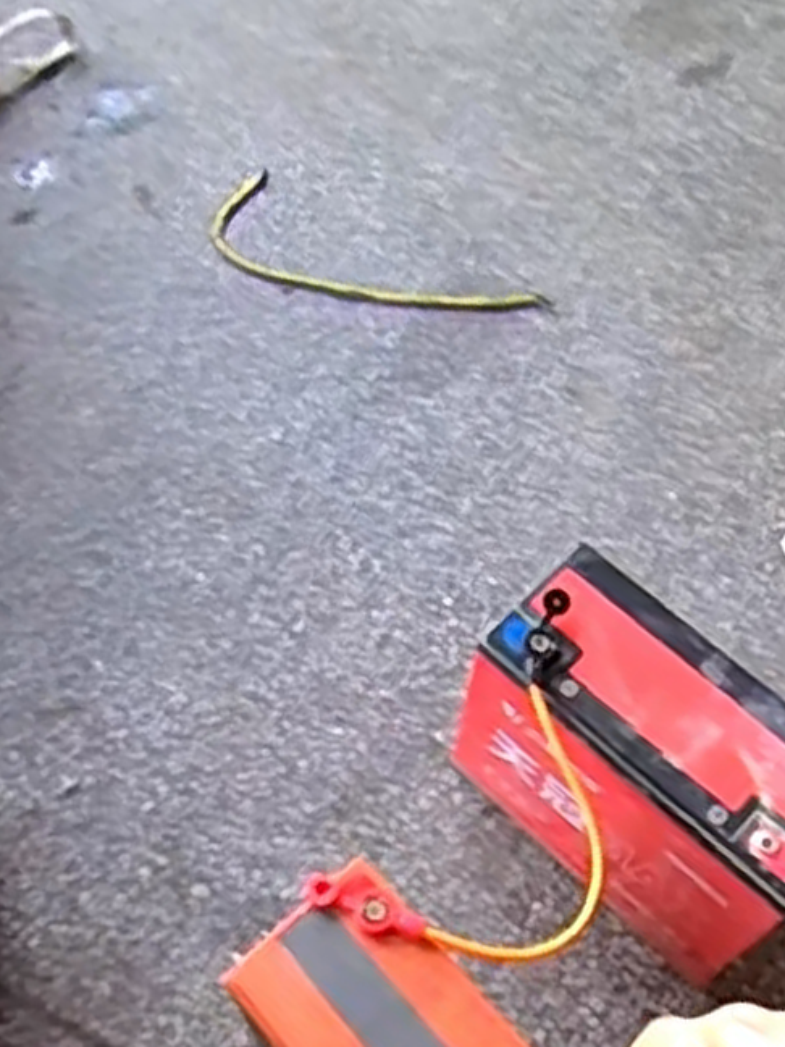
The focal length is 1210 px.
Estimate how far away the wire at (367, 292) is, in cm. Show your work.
Opposite edges: (253, 172), (551, 307)
Physical size ~ 24.5 cm
Size in the image = sqrt((551 - 253)**2 + (307 - 172)**2) = 327 px
Distance = focal length * physical size / size in the image = 1210 * 24.5 / 327 = 90.7 cm
